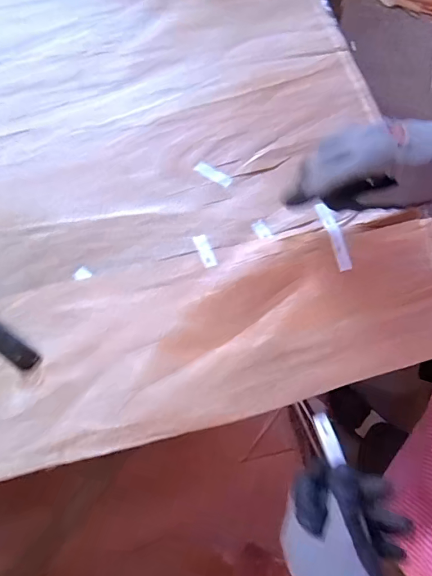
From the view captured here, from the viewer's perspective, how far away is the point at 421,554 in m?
0.490

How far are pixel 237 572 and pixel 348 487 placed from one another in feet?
2.664

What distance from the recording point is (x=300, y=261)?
0.411 metres

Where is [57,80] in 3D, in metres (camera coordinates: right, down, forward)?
(-0.200, -0.264, 0.491)

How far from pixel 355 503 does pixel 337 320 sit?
0.158m

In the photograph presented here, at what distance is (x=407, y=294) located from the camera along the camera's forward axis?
1.321 ft

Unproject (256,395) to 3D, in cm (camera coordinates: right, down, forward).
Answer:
(4.3, 10.6, 40.9)

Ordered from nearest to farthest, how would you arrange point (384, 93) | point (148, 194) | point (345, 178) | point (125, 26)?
point (345, 178) < point (148, 194) < point (125, 26) < point (384, 93)

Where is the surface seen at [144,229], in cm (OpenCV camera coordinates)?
(-7.7, -6.6, 43.7)

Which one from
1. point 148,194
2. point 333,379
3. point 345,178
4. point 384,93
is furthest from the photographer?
point 384,93

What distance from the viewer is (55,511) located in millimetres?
1088

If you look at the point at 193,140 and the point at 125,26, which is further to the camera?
the point at 125,26

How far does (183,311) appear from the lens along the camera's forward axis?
0.410m

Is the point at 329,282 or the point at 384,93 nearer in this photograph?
the point at 329,282

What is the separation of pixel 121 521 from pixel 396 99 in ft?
5.191

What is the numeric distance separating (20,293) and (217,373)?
22.0 centimetres

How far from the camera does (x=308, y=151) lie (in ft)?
1.448

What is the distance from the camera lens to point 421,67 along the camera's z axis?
1.346 meters

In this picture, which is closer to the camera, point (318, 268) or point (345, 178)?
point (345, 178)

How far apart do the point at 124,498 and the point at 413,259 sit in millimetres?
976

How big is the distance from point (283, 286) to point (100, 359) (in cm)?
20.0

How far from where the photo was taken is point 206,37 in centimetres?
49.5

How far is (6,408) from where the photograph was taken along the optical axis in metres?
0.425
